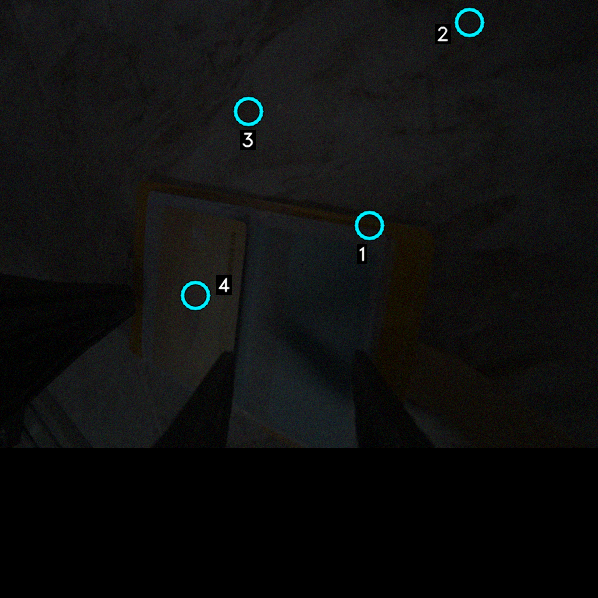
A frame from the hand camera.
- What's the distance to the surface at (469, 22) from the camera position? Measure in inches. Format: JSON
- {"value_in": 3.5}
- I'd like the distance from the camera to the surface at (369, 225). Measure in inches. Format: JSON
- {"value_in": 4.0}
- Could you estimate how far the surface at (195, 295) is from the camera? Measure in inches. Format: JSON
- {"value_in": 5.0}
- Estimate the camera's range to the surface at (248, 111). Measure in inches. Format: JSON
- {"value_in": 4.9}
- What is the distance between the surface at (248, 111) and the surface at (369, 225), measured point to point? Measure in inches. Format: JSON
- {"value_in": 3.1}
